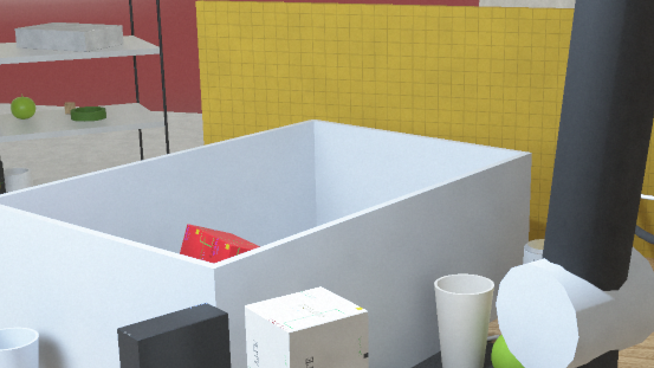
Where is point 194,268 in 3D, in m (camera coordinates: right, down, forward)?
(-0.127, 0.081, 1.027)

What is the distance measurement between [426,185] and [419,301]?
0.314m

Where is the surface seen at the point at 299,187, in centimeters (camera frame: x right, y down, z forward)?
(-4.3, 0.6, 168.5)

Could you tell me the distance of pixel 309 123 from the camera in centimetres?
167.9

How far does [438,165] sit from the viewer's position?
5.068 feet

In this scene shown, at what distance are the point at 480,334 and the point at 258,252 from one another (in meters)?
0.344

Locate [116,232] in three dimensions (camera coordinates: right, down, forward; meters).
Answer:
(-0.278, 0.064, 1.417)

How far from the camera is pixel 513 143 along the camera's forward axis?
170.4 centimetres

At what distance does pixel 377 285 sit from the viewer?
1217 millimetres

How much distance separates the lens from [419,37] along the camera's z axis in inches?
67.36

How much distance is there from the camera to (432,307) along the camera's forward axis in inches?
51.70

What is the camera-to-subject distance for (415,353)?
1.300 m

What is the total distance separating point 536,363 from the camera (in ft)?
3.066

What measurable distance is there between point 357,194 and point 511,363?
51.3 centimetres

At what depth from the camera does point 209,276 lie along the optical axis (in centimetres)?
101.5
